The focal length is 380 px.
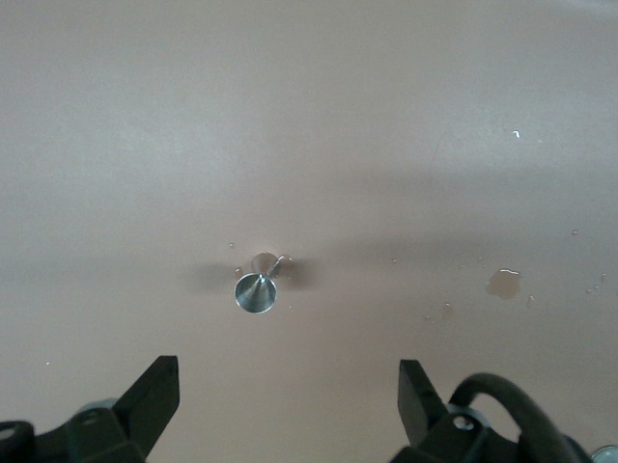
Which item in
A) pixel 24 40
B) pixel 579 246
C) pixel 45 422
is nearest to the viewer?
pixel 24 40

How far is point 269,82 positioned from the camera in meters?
0.49

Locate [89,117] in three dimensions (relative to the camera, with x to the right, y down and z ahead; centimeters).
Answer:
(-29.6, -15.8, 49.4)

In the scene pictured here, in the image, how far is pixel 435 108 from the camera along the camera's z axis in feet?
1.65

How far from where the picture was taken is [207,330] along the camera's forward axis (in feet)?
1.83

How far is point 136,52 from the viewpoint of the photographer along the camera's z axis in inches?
18.90

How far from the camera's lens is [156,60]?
483 mm

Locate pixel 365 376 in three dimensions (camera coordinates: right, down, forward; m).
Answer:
(0.083, 0.219, 0.579)

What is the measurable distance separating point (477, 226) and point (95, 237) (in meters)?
0.55

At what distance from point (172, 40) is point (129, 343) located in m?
0.43

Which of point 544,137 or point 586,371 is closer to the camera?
point 544,137

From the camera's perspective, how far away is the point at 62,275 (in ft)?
1.76

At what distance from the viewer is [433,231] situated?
1.761ft

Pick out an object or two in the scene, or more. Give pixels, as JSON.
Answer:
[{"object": "small metal measuring cup", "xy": [258, 287]}]

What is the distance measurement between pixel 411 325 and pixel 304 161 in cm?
29.1

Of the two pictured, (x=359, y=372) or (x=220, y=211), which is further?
(x=359, y=372)

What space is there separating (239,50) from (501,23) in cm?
34.3

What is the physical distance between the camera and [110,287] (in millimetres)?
541
